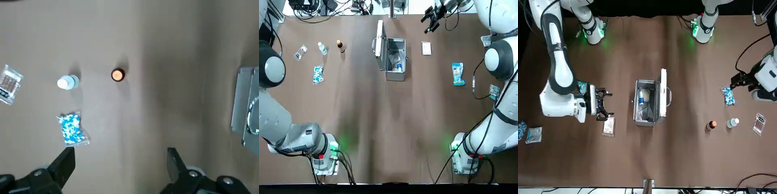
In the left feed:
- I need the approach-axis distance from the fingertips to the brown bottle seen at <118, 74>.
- 0.336 metres.
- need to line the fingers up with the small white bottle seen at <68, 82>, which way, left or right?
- Left.
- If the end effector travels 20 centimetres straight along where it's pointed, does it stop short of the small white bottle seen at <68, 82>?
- Yes.
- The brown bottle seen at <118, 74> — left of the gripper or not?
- Yes.
